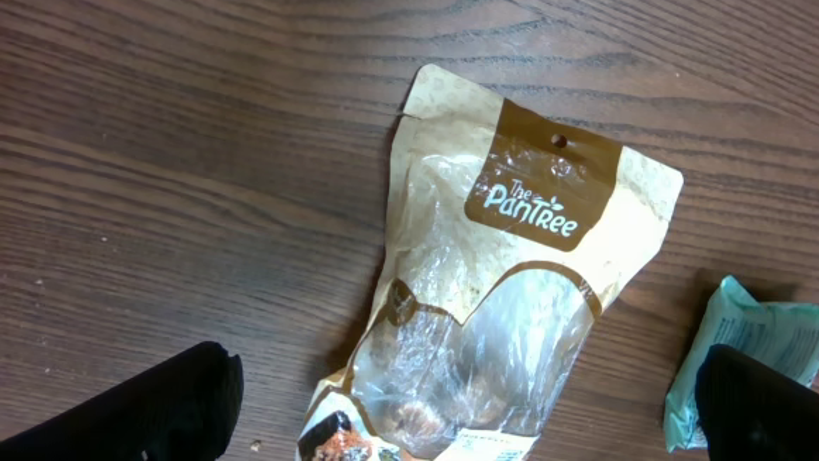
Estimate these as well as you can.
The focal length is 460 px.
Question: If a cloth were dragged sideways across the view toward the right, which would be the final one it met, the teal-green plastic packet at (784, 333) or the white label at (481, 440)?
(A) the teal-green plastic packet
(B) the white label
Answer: A

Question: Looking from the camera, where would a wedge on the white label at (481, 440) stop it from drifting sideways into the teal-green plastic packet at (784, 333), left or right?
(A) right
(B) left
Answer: A

